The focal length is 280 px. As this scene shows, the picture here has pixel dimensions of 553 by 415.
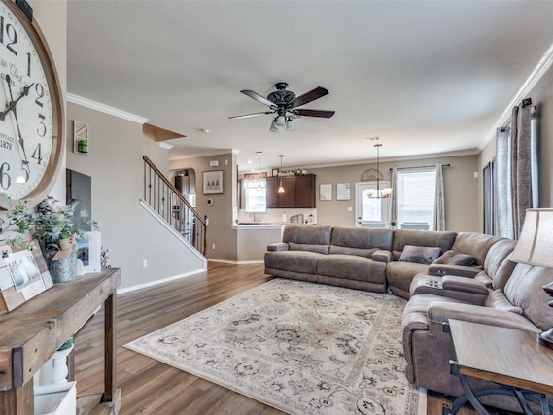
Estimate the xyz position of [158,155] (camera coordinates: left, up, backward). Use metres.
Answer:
(2.56, 1.14, -5.90)

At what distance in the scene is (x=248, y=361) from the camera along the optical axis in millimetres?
2290

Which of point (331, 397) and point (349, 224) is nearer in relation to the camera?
point (331, 397)

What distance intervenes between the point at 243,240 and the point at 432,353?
4885 mm

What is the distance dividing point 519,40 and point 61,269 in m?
3.54

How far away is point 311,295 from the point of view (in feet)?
13.5

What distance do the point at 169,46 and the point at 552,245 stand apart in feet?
9.47

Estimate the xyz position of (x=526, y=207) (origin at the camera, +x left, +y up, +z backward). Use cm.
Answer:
(-243, 0, -282)

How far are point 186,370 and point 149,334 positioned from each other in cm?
81

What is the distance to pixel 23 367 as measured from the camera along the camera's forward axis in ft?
1.91

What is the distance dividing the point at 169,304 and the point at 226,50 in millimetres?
3075

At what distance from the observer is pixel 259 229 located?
21.7 ft

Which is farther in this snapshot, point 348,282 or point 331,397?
point 348,282

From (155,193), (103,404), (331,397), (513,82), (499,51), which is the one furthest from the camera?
(155,193)

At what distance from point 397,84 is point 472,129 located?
2765mm

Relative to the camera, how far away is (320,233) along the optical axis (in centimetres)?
559

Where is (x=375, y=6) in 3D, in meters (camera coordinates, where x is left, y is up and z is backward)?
(-0.67, 1.37, -1.93)

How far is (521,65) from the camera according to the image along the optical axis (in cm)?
280

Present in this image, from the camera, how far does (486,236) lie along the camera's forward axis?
366cm

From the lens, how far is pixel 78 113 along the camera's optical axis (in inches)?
137

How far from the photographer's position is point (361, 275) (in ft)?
14.6

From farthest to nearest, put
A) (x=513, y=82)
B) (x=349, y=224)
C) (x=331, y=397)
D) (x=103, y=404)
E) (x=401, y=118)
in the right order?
(x=349, y=224) → (x=401, y=118) → (x=513, y=82) → (x=331, y=397) → (x=103, y=404)

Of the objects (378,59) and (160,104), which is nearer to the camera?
(378,59)
